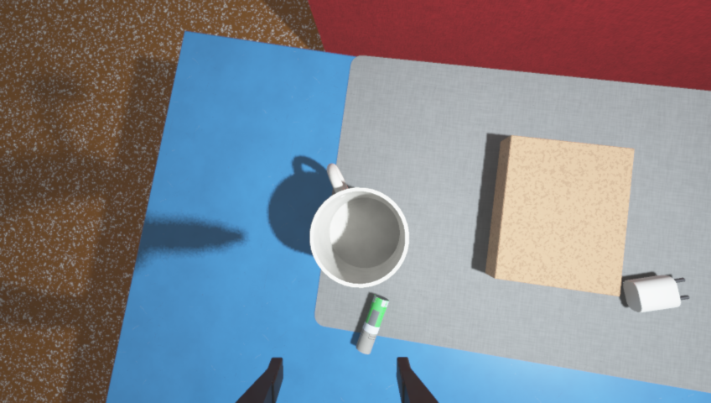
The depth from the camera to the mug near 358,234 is 16 inches.
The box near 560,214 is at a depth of 14 inches.
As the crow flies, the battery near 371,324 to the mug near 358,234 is 4 inches.
